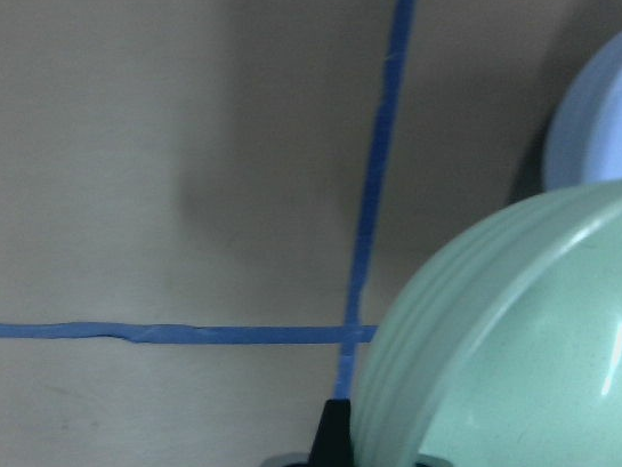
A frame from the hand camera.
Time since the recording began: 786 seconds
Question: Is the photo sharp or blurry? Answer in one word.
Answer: Blurry

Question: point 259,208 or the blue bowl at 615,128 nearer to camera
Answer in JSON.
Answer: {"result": "blue bowl at 615,128"}

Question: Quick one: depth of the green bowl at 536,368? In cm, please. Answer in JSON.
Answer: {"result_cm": 18.0}

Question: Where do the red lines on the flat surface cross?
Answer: The lines on the surface are blue, not red, and they cross just left of the pale green dish.

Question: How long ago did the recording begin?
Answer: The recording began 786 seconds ago.

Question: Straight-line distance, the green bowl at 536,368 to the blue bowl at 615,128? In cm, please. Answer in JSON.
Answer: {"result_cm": 11.4}

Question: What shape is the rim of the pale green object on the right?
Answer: Its rim is curved and looks rounded.

